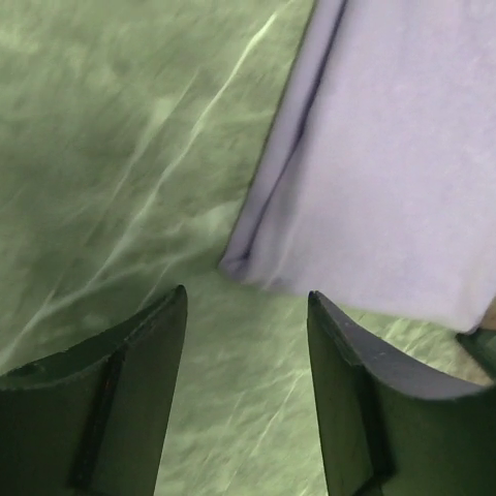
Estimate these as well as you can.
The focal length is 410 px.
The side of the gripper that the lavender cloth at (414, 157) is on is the right.
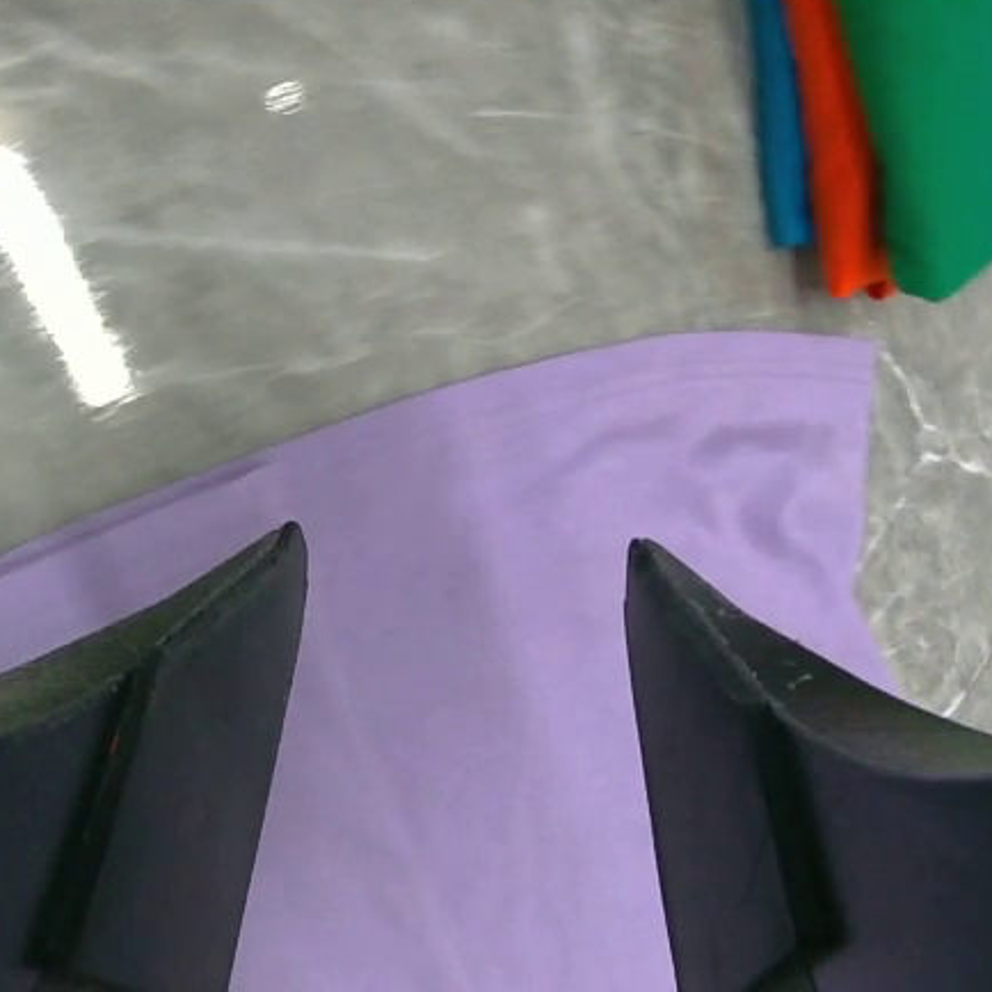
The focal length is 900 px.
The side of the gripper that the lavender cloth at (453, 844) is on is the left.
